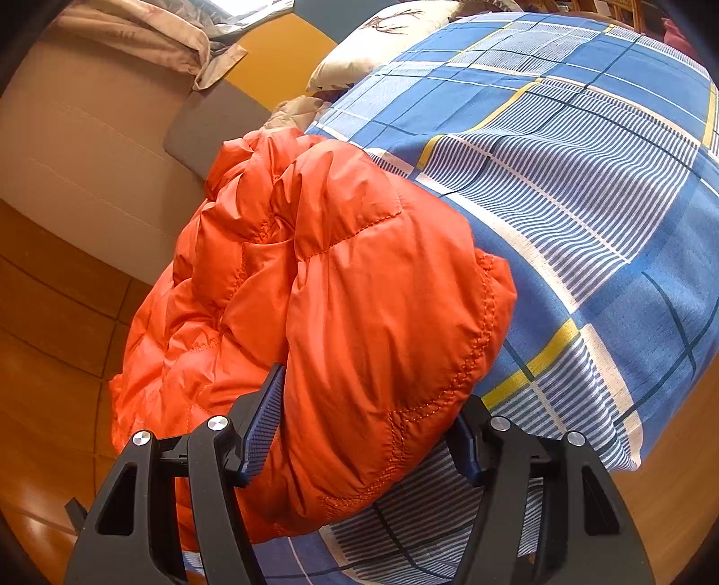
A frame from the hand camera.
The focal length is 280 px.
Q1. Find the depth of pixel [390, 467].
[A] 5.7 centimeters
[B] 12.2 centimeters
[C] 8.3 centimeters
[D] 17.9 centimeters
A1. C

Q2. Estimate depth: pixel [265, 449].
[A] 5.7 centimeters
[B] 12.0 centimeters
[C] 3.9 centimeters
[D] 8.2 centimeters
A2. D

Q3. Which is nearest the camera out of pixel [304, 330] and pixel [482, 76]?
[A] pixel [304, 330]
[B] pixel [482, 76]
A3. A

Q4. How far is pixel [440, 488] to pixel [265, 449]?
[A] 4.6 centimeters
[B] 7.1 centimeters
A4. B

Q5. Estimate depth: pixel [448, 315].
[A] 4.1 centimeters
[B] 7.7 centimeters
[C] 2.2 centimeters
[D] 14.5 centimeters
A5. B

